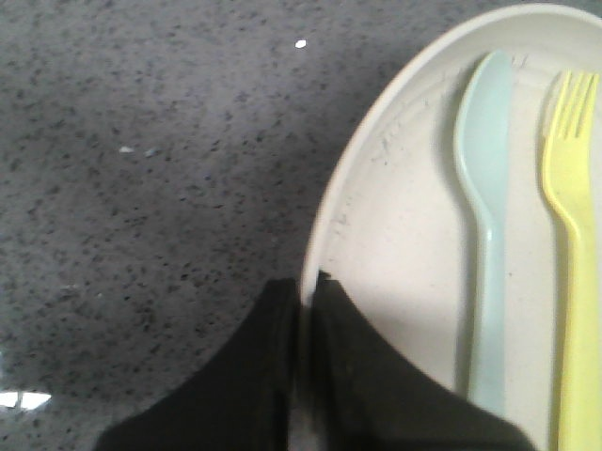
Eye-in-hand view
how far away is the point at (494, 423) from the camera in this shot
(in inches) It's about 2.4 in away.
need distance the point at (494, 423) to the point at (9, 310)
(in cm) 15.4 cm
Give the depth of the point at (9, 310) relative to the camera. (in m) Depth: 0.155 m.
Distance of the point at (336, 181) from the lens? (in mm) Close to 138 mm.
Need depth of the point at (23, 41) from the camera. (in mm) Its depth is about 167 mm.
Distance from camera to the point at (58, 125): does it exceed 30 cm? No
